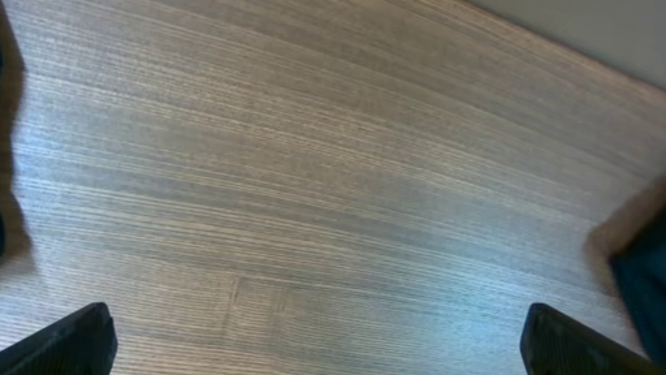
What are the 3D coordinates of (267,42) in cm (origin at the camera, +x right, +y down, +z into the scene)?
(-5.2, -11.4, 32.6)

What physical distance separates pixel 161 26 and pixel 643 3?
0.384m

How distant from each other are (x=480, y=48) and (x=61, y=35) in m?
0.344

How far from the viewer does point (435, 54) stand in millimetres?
376

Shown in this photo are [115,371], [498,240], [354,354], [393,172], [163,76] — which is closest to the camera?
[115,371]

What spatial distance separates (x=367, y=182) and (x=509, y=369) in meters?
0.208

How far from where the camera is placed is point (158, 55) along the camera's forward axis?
29.9 centimetres

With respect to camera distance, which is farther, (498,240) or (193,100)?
(498,240)

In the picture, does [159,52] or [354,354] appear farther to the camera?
[354,354]

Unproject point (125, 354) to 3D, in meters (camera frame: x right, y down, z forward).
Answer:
(-0.137, 0.111, 0.277)

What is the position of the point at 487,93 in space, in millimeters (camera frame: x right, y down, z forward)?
(143, -88, 392)

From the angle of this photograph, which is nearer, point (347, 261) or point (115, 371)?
point (115, 371)

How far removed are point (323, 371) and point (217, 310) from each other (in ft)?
0.304

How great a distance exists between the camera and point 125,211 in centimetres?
28.4

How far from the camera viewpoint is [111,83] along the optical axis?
28.7 cm

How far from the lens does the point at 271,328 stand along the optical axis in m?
0.310

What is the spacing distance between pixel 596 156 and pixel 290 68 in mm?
323

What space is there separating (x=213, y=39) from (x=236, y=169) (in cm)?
10.0

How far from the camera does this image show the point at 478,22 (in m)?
0.395

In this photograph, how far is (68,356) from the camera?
0.255ft

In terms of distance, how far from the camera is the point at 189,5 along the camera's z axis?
12.15 inches

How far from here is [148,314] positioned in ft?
0.931

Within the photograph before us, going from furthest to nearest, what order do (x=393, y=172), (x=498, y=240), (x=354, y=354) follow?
(x=498, y=240), (x=393, y=172), (x=354, y=354)
